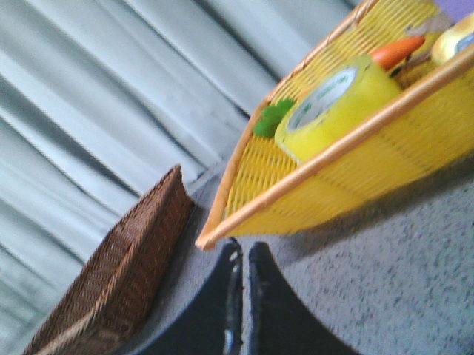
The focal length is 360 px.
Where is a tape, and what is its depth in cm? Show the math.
Position in the image: (359, 88)
Edge pixels: (280, 146), (383, 70)
Size in pixels = √((383 - 280)² + (146 - 70)²) = 128 px
True size ≈ 10.5 cm
Distance from the camera = focal length × true size / size in pixels = 360 × 10.5 / 128 = 29.5 cm
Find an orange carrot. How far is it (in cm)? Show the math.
Position in the image: (392, 53)
Edge pixels: (395, 41), (402, 59)
Size in pixels = √((402 - 395)² + (59 - 41)²) = 19 px
True size ≈ 1.8 cm
Distance from the camera = focal length × true size / size in pixels = 360 × 1.8 / 19 = 34.1 cm
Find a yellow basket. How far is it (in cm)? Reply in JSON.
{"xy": [267, 195], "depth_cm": 23.7}
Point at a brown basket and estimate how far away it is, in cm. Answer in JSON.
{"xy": [104, 307], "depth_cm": 37.6}
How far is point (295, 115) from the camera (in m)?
0.365
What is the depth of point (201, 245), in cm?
27.2
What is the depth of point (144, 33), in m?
0.610
